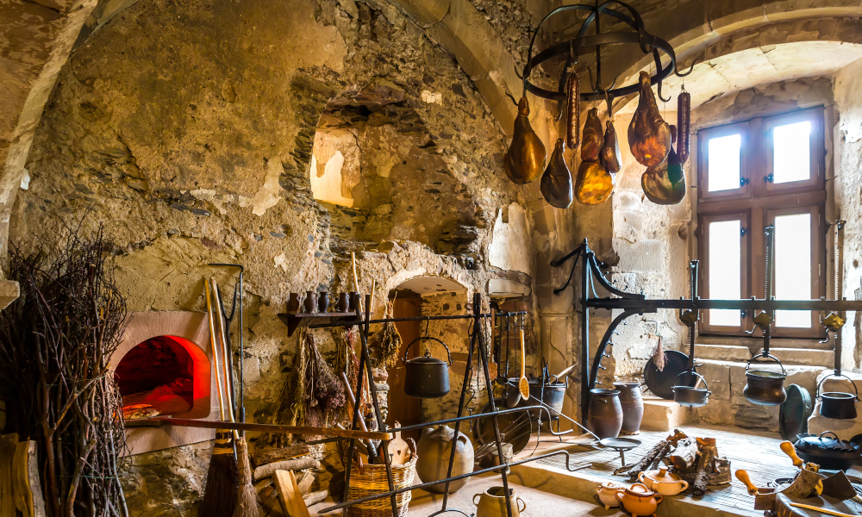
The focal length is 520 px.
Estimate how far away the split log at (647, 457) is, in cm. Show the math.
Edges: (629, 476), (667, 441)
Real size ≈ 38.3 cm
Size in pixels = √((667 − 629)² + (476 − 441)²) = 52 px
Depth = focal length × real size / size in pixels = 520 × 38.3 / 52 = 383.0 cm
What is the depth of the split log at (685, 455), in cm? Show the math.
Edges: (693, 437), (677, 468)
Real size ≈ 25.0 cm
Size in pixels = √((693 − 677)² + (468 − 437)²) = 35 px
Depth = focal length × real size / size in pixels = 520 × 25.0 / 35 = 371.4 cm
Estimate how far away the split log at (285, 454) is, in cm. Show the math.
Edges: (253, 457), (310, 445)
Real size ≈ 35.0 cm
Size in pixels = √((310 − 253)² + (457 − 445)²) = 58 px
Depth = focal length × real size / size in pixels = 520 × 35.0 / 58 = 313.8 cm
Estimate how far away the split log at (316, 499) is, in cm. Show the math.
Edges: (304, 501), (328, 491)
Real size ≈ 16.9 cm
Size in pixels = √((328 − 304)² + (501 − 491)²) = 26 px
Depth = focal length × real size / size in pixels = 520 × 16.9 / 26 = 338.0 cm
